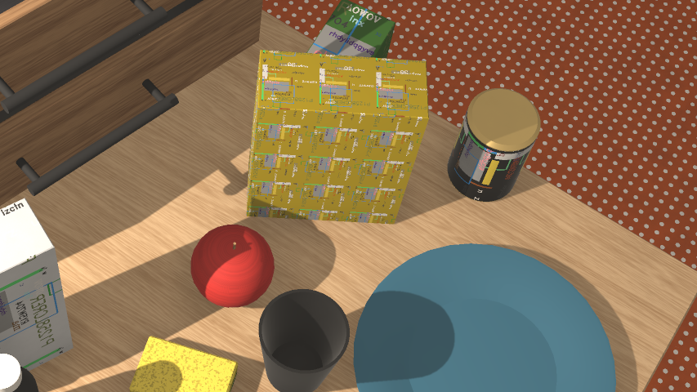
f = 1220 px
How far from the camera would you say the spot at <3, 115> is?
A) 189.9 cm
B) 320.9 cm
C) 112.3 cm
C) 112.3 cm
How far from the camera would you say the can at <493, 144> is?
A) 66.4 cm
B) 211.8 cm
C) 118.6 cm
C) 118.6 cm
How far from the camera would you say the spot at <150, 127> is?
A) 255.0 cm
B) 127.4 cm
B) 127.4 cm
How far from the camera would you say the box at <334, 135> is?
A) 110.5 cm
B) 53.3 cm
A) 110.5 cm
How far from the camera would you say the cup at <301, 340> is?
A) 201.9 cm
B) 116.8 cm
B) 116.8 cm
How far from the camera would you say the sponge at <181, 376> is?
A) 59.1 cm
B) 111.5 cm
B) 111.5 cm
The spot at <167, 366> is how far from the camera?
A) 207.4 cm
B) 111.8 cm
B) 111.8 cm
